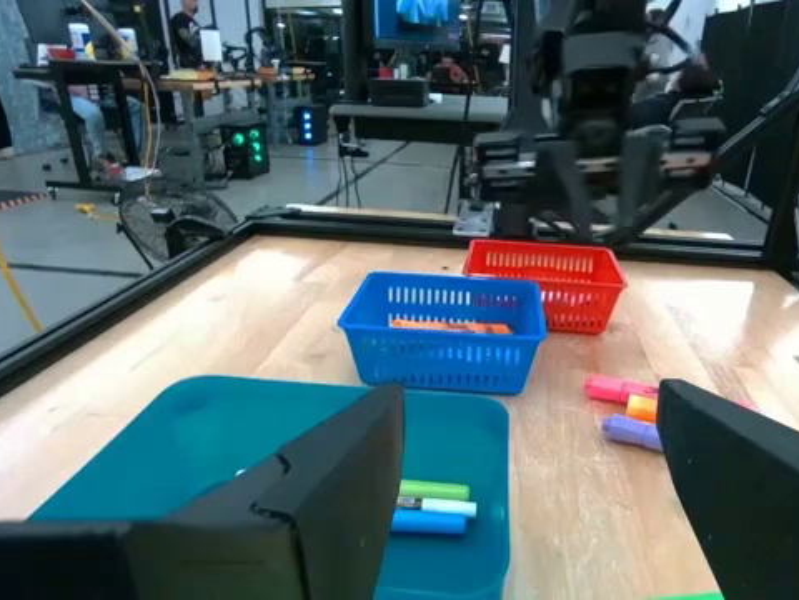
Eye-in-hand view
Q: To crop this photo so the blue marker near 411,522 is cut out but the neon-pink plastic marker near 608,389 stays in, which side should be trimmed: right or left?
A: left
Q: In the camera image, does the neon-pink plastic marker near 608,389 fail to be on the gripper's right?
A: no
Q: After applying np.flipud to the image, which would appear lower, the blue marker near 411,522 or the orange marker near 641,410?
A: the orange marker
Q: If a gradient fades the image to black at its bottom edge, which of the neon-pink plastic marker near 608,389 or the blue marker near 411,522 would be dimmed more?
A: the blue marker
Q: Would the orange marker near 641,410 appear on the left or right if this photo were shown mirrored?
A: left
Q: To crop this photo so the orange marker near 641,410 stays in but the blue marker near 411,522 is cut off, which side should I trim from, left or right?
A: left
